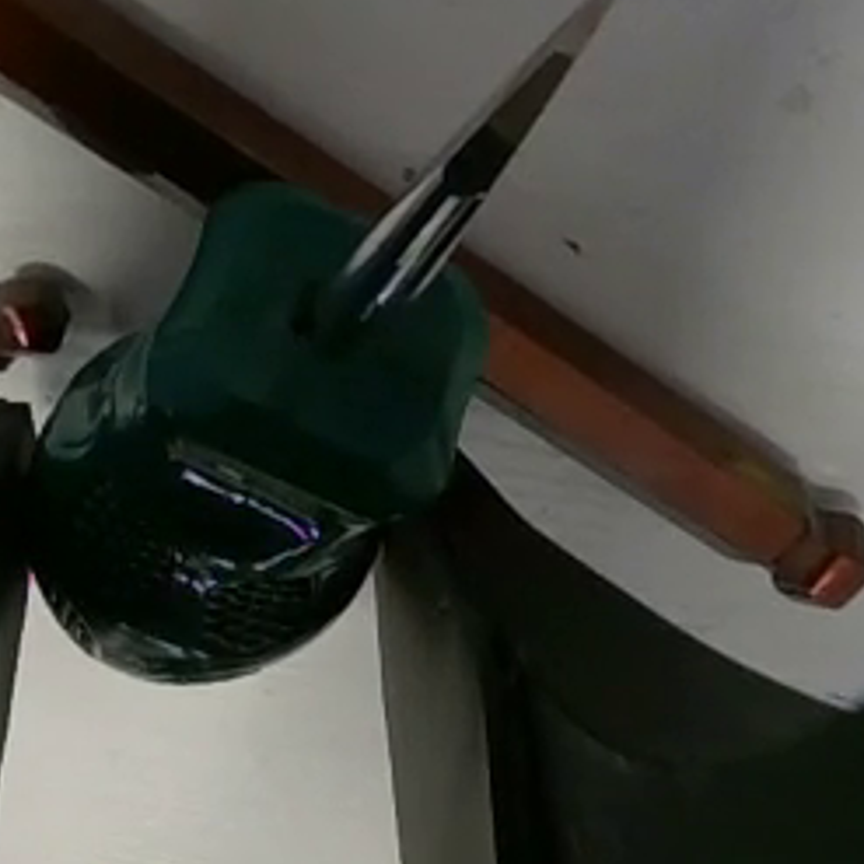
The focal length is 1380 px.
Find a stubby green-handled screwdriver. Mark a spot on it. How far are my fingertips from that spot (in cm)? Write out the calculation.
Where the fingertips would meet: at (208, 439), depth ≈ 14.9 cm
Stubby green-handled screwdriver: at (232, 456), depth ≈ 10.6 cm
Ahead = object depth - fingertip depth = 10.6 - 14.9 = -4.3 cm
Right of the fingertips ≈ 0.4 cm
Down from the fingertips ≈ -0.4 cm
Total distance = √(ahead² + right² + down²) = √((-4.3)² + 0.4² + (-0.4)²) = 4.3 cm
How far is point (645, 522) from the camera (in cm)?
15.3
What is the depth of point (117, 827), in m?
0.250
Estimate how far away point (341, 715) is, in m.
0.201
